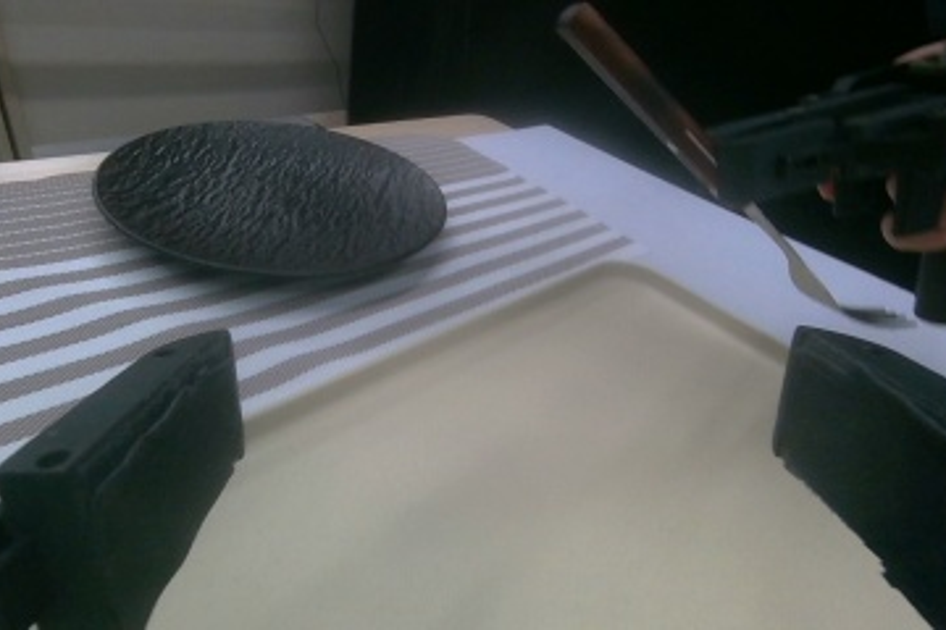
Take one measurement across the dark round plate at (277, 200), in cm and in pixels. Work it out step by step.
True span: about 20.3 cm
Edges: (95, 188), (446, 210)
Apparent span = sqrt((446 - 95)^2 + (210 - 188)^2) = 352 px
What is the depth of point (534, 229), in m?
0.425
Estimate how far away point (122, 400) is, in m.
0.069
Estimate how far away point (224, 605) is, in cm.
17.3
